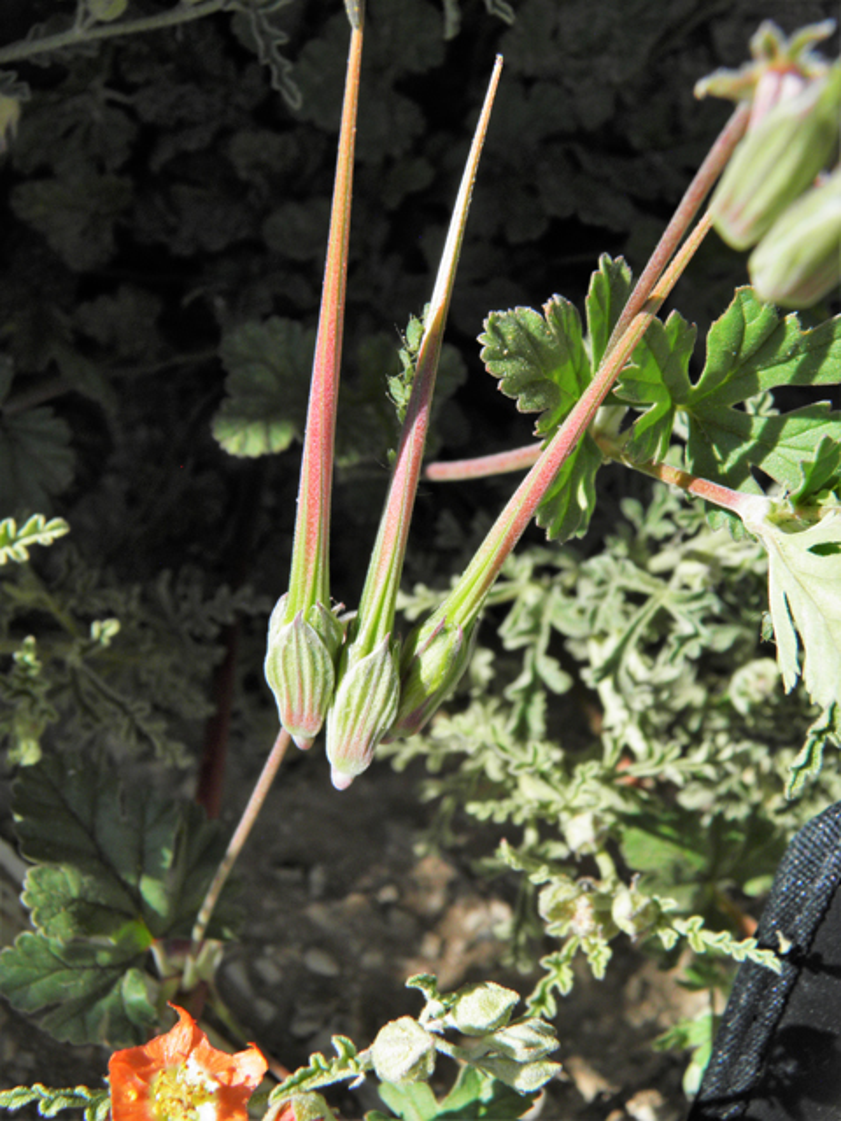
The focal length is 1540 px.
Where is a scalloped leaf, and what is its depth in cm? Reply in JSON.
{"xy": [111, 855], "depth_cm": 13.8}
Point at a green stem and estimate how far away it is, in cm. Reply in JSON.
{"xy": [328, 373], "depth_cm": 10.0}
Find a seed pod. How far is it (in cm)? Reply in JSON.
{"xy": [361, 712], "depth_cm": 9.9}
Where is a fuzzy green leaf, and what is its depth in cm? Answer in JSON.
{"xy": [549, 393], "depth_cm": 11.3}
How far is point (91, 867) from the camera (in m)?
0.14
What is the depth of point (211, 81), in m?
0.16
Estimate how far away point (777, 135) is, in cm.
7.5
